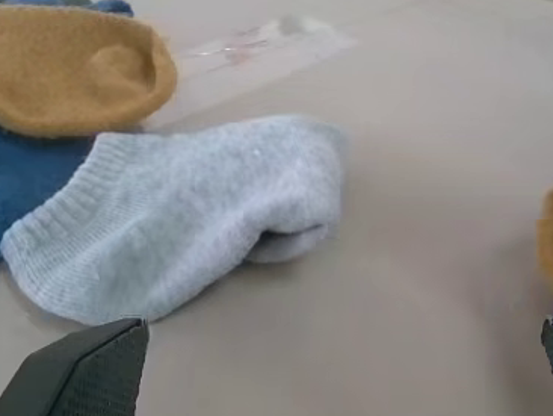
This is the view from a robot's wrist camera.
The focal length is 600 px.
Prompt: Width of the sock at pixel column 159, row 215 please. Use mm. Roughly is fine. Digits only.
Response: 108

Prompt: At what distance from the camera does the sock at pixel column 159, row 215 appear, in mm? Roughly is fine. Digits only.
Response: 197

